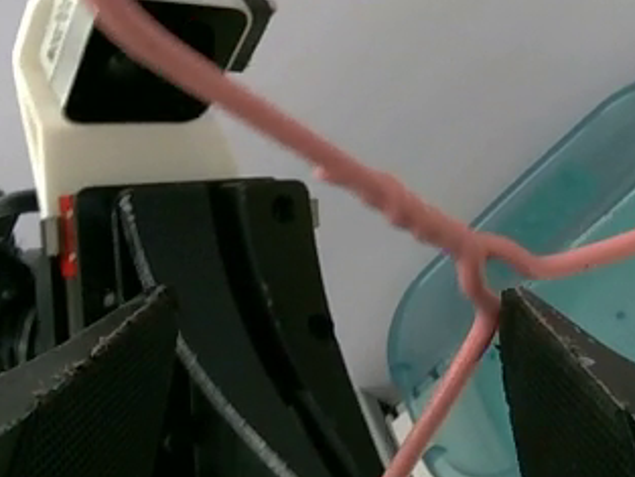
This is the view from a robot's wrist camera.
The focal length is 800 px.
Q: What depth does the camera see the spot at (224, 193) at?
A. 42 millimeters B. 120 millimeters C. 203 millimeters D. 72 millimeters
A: C
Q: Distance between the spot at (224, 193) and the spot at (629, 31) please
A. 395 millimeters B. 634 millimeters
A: B
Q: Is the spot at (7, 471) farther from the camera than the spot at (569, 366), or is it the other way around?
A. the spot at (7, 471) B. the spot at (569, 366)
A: B
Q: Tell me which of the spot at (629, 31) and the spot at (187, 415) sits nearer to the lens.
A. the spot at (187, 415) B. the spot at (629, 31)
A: A
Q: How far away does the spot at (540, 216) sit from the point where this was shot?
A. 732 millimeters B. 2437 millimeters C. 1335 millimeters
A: A
